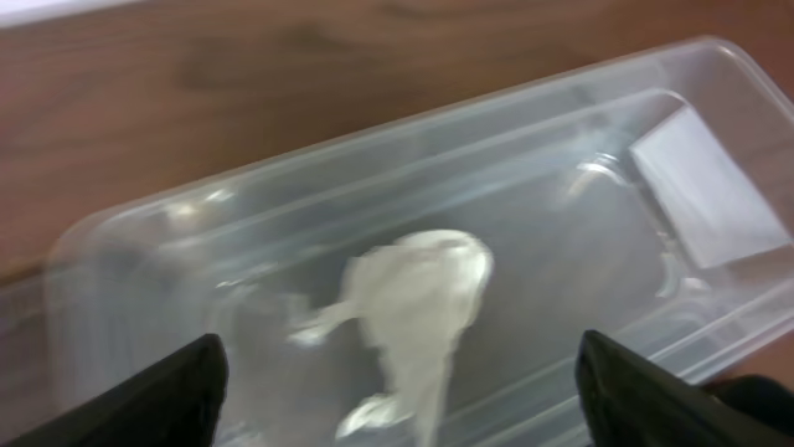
### How far in front of the tool tip does the crumpled napkin at <416, 298> sit along the gripper's axis, ignoring sideways offset, in centimeters? Return JSON.
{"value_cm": 11.8}

### right of the claw: the crumpled napkin at <416, 298>? Return JSON.
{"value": true}

